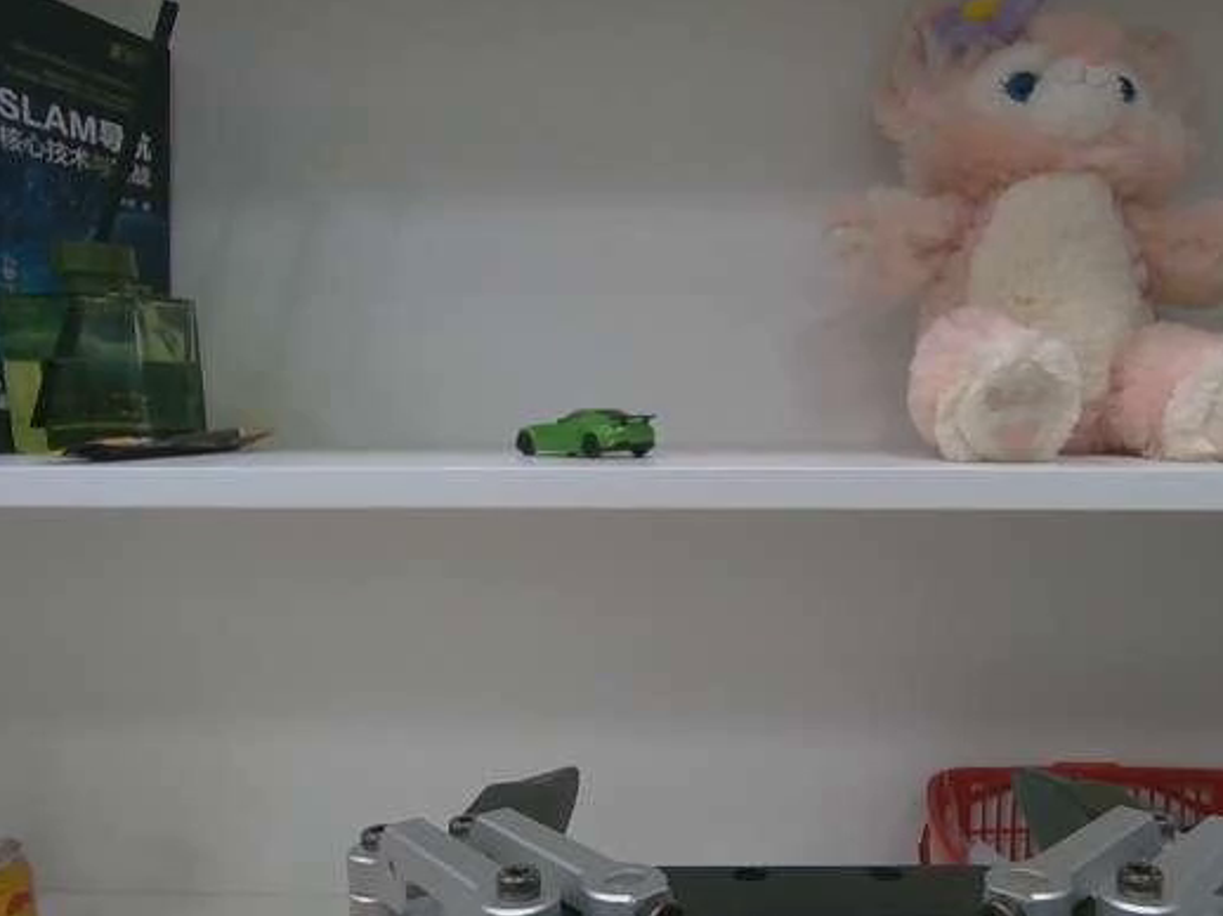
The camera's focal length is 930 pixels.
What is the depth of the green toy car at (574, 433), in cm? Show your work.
Actual span ≈ 7.6 cm
Edge pixels: (518, 433), (655, 433)
Span in the image = 655 - 518 = 137 px
Depth = focal length * actual span / span in the image = 930 * 7.6 / 137 = 51.6 cm
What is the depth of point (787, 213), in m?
0.614
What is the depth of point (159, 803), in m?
0.701
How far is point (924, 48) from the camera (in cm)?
54.3
